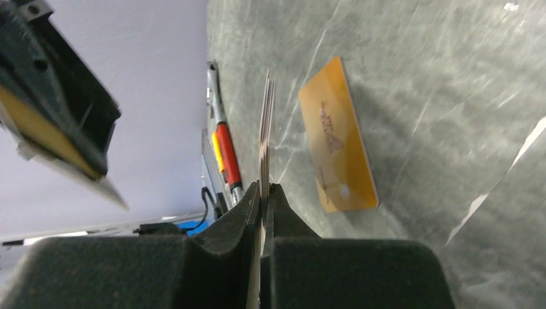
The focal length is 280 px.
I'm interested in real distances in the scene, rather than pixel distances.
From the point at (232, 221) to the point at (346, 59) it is 110 mm.
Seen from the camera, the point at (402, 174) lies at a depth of 126 mm.
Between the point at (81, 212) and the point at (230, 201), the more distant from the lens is the point at (81, 212).
